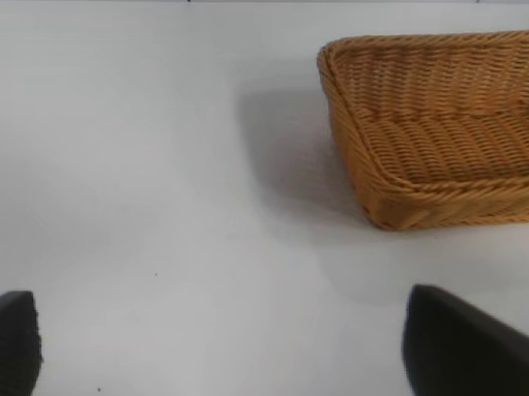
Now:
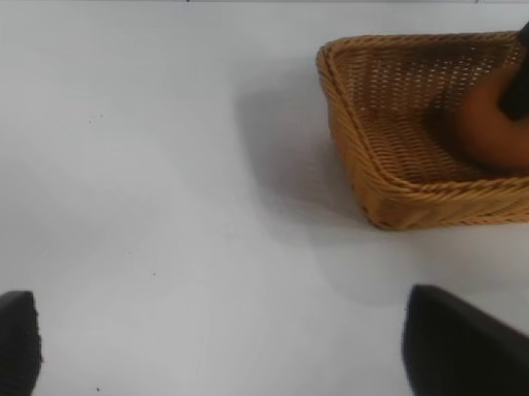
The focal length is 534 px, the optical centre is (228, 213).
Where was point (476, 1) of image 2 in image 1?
[478, 1]
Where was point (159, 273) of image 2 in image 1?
[160, 273]
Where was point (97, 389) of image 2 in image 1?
[98, 389]
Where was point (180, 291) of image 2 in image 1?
[181, 291]
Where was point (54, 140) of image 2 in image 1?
[55, 140]
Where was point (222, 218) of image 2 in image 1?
[223, 219]
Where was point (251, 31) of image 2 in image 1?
[252, 32]
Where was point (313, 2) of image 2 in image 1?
[314, 3]
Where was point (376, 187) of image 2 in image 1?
[377, 187]
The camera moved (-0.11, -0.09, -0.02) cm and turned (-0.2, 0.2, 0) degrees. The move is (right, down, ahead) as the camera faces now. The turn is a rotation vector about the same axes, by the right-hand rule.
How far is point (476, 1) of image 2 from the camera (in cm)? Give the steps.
Match in image 1: (478, 1)
Lens distortion: small
Corrected for the turn = (478, 1) rotated by (0.2, -0.2, 0) degrees = (476, -1)
Disparity in y = -1 - 1 = -2 px, too small to triangulate
Estimated depth ~ 72.6 cm
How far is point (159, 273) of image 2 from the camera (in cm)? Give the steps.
Match in image 1: (160, 273)
Lens distortion: small
Corrected for the turn = (160, 273) rotated by (0.2, -0.2, 0) degrees = (158, 271)
Disparity in y = 271 - 273 = -2 px, too small to triangulate
Estimated depth ~ 41.4 cm
